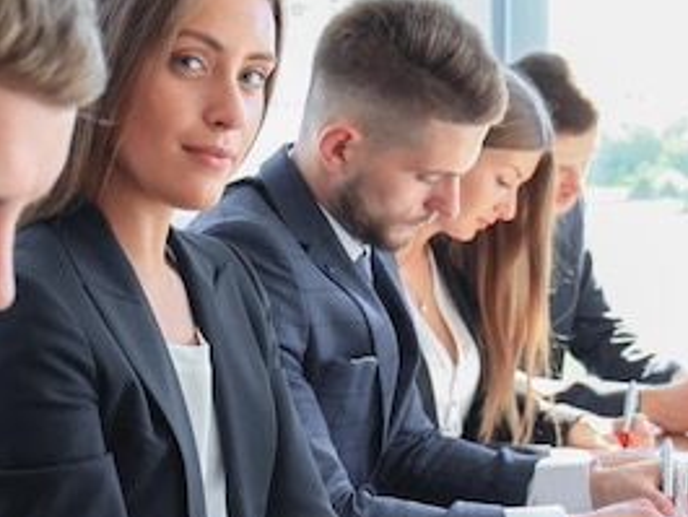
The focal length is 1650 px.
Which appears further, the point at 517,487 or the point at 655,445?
the point at 655,445

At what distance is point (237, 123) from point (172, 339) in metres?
0.24

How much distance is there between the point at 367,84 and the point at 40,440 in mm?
1114

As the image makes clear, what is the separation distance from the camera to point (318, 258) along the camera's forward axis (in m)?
2.38

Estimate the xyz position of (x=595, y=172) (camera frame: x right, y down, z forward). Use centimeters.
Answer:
(79, -27, 529)

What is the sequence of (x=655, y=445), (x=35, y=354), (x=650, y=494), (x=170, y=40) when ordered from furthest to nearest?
(x=655, y=445)
(x=650, y=494)
(x=170, y=40)
(x=35, y=354)

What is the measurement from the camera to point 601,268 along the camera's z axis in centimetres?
532

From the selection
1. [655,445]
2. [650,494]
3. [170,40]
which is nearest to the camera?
[170,40]

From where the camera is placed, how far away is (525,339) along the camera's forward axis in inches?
120

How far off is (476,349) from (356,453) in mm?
734

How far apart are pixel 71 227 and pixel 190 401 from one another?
0.75 ft

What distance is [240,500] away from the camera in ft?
5.65

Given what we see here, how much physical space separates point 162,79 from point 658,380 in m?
2.23

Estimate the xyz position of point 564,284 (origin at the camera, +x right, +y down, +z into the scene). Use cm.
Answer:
(51, 6, 394)

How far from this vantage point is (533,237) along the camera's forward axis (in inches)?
121

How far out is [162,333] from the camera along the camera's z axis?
5.55 ft

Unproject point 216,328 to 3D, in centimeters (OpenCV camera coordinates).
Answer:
(-14, 8, 181)

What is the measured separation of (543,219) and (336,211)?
693 millimetres

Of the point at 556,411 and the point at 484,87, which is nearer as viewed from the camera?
the point at 484,87

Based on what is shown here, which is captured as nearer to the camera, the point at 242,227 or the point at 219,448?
the point at 219,448

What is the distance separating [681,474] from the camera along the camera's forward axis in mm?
1753

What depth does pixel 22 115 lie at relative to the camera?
1066 mm

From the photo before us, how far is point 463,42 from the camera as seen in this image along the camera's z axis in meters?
2.46
